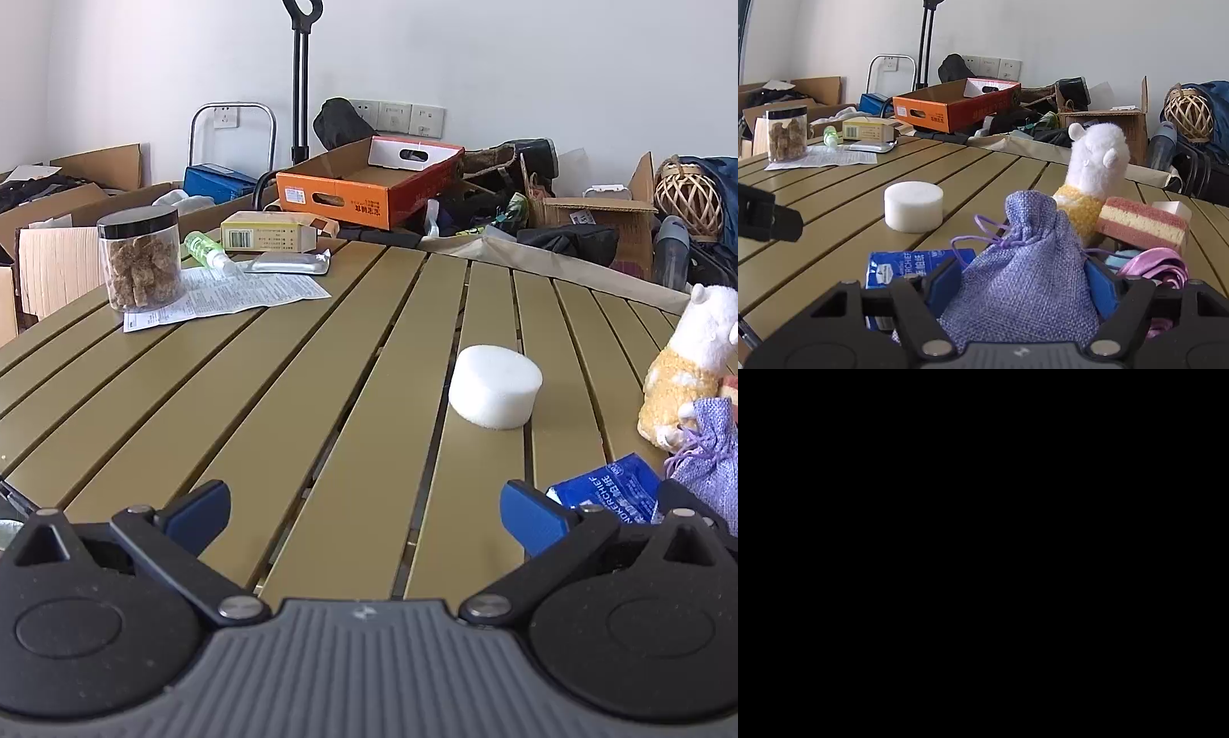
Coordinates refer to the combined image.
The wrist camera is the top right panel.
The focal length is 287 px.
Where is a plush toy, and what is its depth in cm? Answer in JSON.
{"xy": [1093, 165], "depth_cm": 23.4}
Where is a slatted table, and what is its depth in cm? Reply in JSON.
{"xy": [983, 172], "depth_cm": 45.4}
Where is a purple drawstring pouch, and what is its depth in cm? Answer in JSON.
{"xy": [1028, 273], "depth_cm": 12.0}
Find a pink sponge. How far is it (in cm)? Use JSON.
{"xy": [1141, 223], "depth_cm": 20.7}
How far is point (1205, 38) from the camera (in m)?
0.846
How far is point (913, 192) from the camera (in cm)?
26.7
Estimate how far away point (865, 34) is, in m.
1.140
